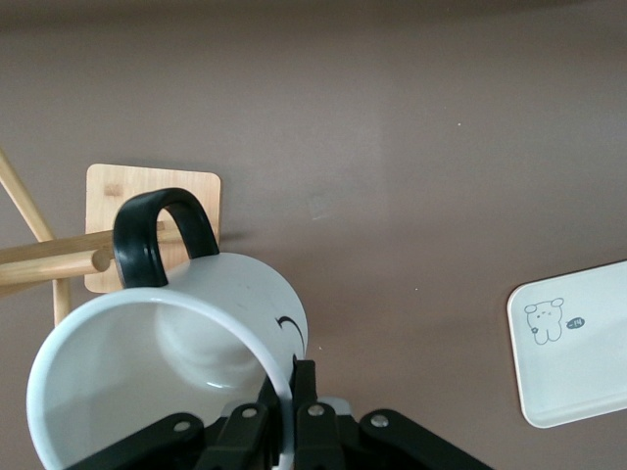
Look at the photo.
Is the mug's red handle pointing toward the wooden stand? The handle is black, not red.
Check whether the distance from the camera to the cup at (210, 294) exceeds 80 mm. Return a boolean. True
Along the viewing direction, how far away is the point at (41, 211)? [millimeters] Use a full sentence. The distance between the lens and the point at (41, 211) is 466 mm.
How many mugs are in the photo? There is one mug.
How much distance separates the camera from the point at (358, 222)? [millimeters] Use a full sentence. The point at (358, 222) has a depth from the camera of 502 mm.
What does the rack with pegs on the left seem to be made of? It seems to be made of light-coloured wood.
